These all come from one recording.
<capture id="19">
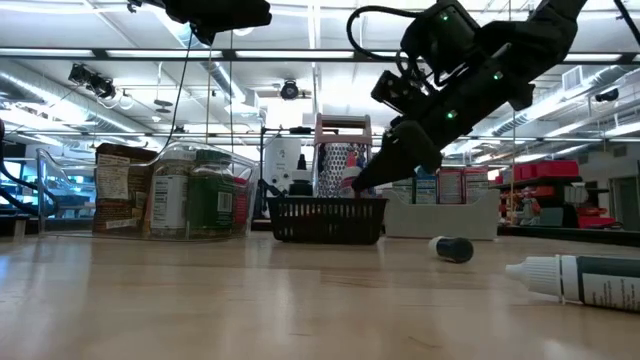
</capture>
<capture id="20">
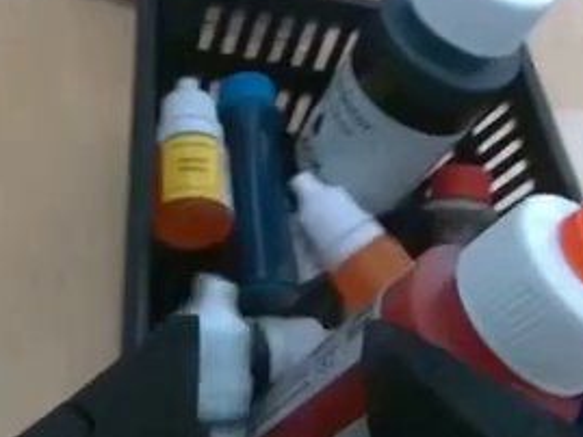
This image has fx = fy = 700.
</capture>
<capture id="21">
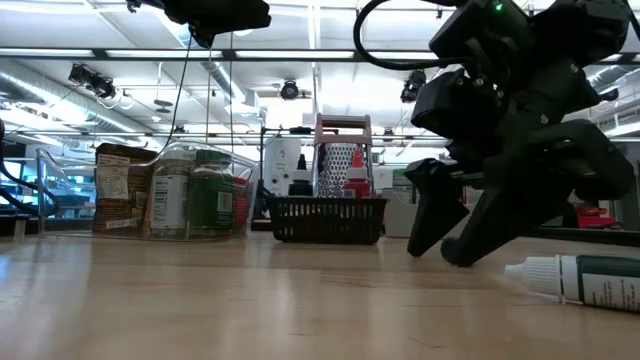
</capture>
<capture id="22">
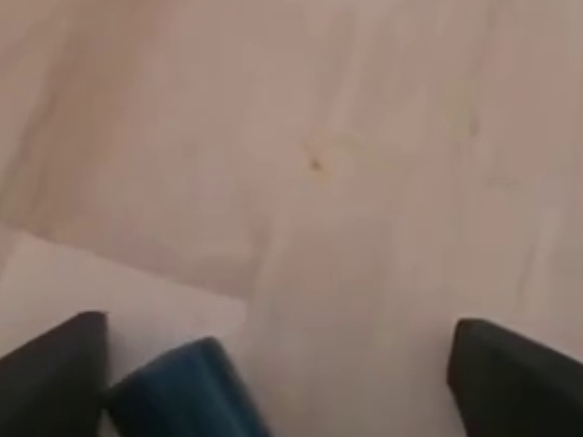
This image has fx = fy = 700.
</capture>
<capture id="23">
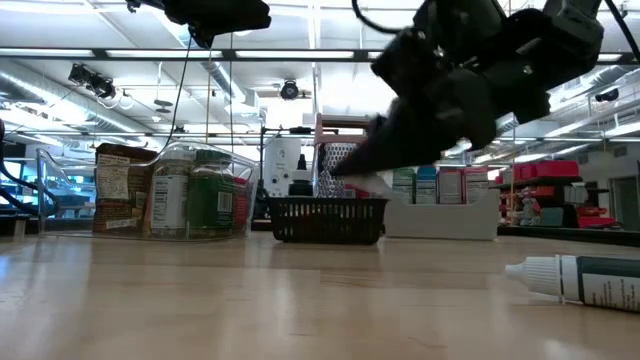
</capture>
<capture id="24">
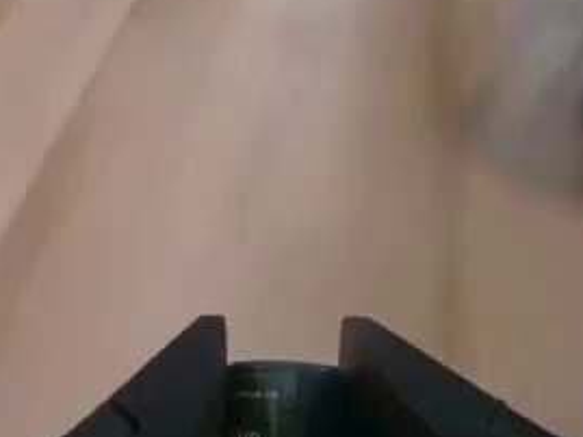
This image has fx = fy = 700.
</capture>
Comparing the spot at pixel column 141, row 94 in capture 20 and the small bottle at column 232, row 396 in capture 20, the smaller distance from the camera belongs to the small bottle at column 232, row 396 in capture 20.
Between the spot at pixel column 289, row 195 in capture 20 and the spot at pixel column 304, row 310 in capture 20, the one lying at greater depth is the spot at pixel column 289, row 195 in capture 20.
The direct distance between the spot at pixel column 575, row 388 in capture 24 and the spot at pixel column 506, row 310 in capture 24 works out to 1.1 inches.
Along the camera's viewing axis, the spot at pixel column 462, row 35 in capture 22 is 4.8 inches out.
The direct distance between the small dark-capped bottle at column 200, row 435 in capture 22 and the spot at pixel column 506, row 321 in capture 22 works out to 2.0 inches.
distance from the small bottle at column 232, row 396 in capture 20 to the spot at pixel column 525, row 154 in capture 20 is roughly 4.2 inches
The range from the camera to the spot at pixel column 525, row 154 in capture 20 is 7.5 inches.
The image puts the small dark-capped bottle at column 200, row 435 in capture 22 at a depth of 3.5 inches.
